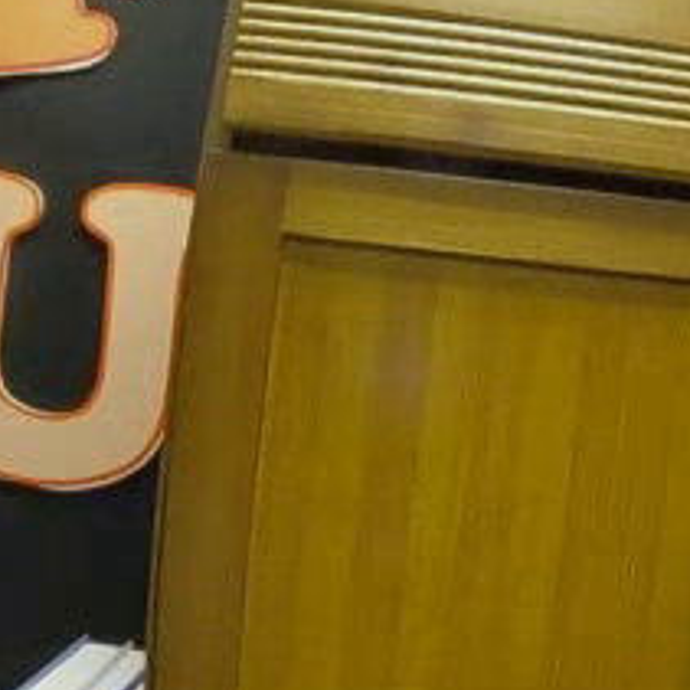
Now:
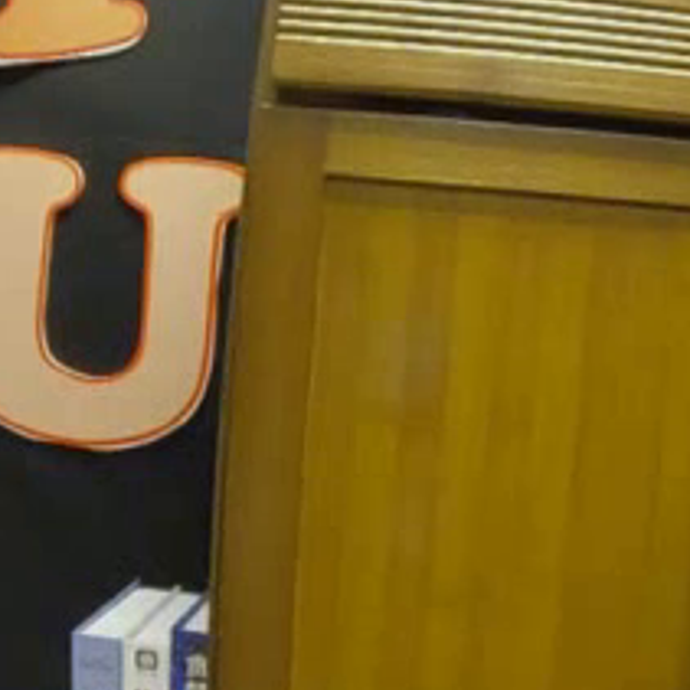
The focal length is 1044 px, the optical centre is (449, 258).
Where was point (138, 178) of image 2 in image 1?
[101, 204]
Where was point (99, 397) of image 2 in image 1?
[53, 434]
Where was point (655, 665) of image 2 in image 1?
out of view
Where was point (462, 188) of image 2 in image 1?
[439, 250]
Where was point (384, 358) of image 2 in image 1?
[344, 442]
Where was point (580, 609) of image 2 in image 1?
out of view
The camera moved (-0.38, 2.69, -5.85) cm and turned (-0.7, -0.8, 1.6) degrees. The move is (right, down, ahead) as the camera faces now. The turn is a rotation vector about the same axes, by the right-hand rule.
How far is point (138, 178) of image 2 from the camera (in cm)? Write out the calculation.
Match in image 1: (101, 204)
Lens distortion: too large to triangulate
Estimated depth: about 99.3 cm
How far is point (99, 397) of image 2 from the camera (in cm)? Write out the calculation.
Match in image 1: (53, 434)
Lens distortion: too large to triangulate
Estimated depth: about 99.0 cm
